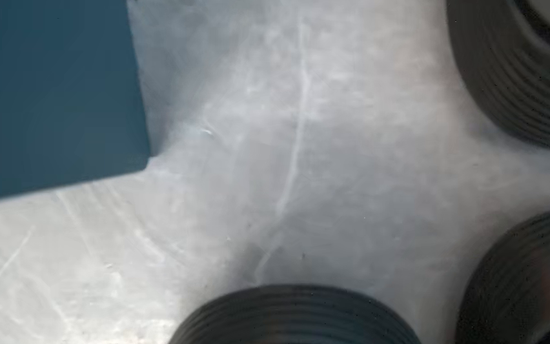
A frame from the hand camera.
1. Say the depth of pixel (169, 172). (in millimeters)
approx. 109 mm
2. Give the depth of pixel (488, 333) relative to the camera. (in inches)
approx. 3.4 in
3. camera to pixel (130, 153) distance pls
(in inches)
approx. 3.8 in
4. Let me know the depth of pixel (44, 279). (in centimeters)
approx. 11.4 cm
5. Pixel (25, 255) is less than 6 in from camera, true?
yes
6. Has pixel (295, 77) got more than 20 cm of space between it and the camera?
no
